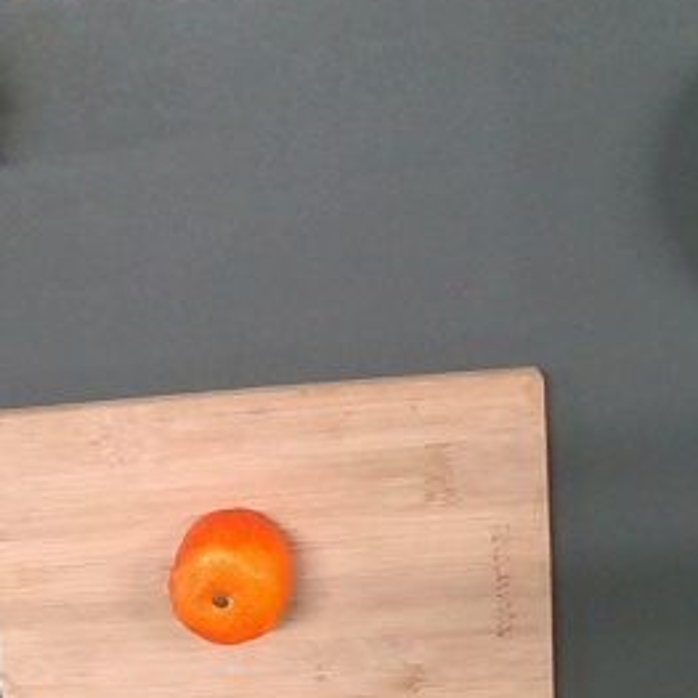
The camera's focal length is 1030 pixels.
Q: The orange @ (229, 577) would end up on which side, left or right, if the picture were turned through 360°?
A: left
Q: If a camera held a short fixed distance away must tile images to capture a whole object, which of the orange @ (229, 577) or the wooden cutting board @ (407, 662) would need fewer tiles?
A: the orange
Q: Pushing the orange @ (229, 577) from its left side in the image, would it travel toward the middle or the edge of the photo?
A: the middle
